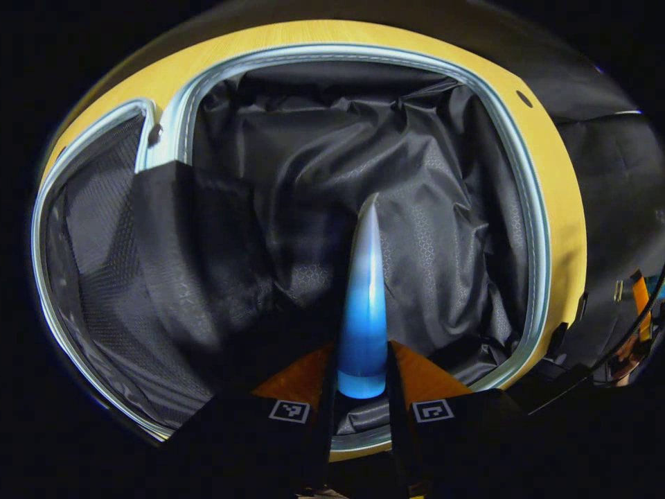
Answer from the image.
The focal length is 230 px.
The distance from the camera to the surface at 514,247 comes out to 124 millimetres.
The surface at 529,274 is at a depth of 116 millimetres.
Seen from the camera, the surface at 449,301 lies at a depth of 159 millimetres.
